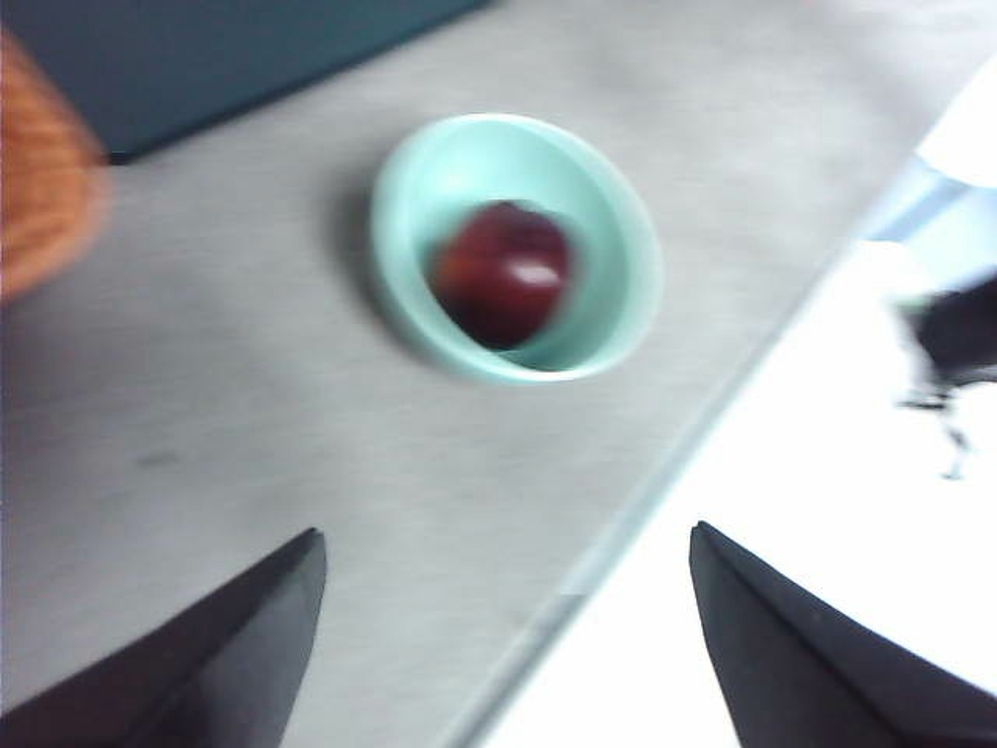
- fingertips to the red apple at [500, 276] along approach axis: 0.174 m.
- jaw tips to the teal bowl at [465, 162] forward along the tool axis: 0.225 m.
- Wrist image vertical direction from the gripper's centerline for the wicker basket at [53, 175]: Up.
- the teal bowl at [465, 162] lateral offset from jaws: 0.021 m to the left.
- the red apple at [500, 276] sideways distance from gripper: 0.005 m to the left.
- required lateral move for the wicker basket at [53, 175]: Left.
